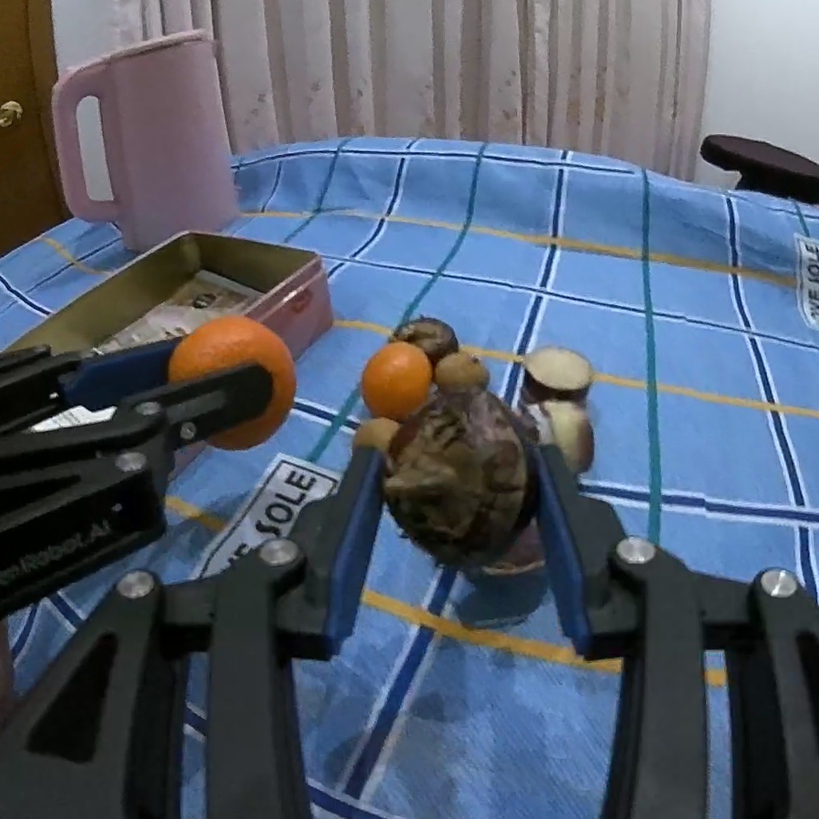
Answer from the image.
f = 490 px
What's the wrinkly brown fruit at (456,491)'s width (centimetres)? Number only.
3.1

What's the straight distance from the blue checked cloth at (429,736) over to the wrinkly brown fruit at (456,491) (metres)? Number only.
0.093

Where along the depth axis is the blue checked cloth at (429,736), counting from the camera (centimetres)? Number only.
11.4

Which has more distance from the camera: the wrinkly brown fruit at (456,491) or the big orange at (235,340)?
big orange

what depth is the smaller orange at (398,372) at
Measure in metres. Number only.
0.227

